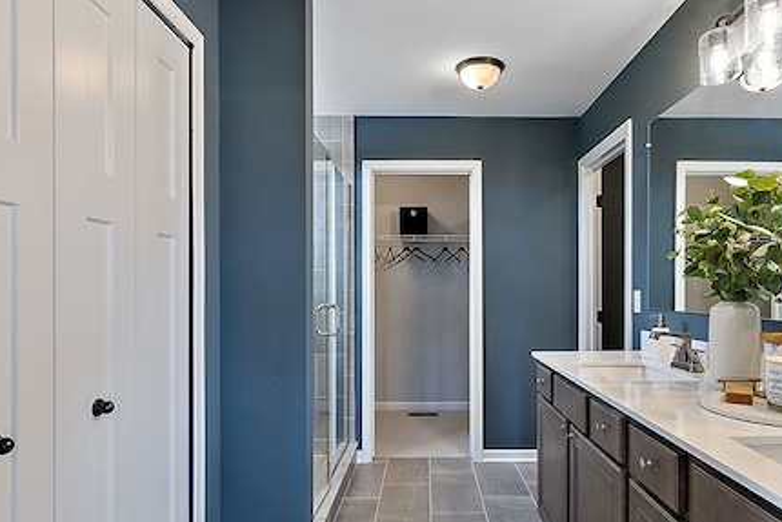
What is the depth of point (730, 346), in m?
1.685
